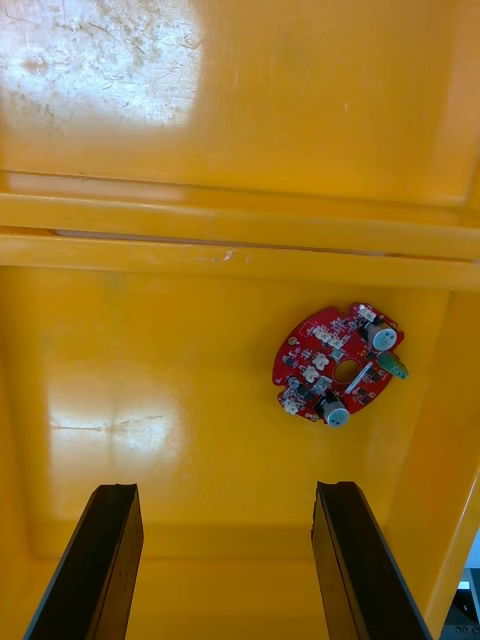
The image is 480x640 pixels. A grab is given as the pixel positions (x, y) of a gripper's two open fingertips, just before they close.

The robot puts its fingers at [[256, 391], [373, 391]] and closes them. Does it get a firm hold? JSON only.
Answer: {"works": true}

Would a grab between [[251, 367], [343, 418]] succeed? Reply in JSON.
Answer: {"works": true}

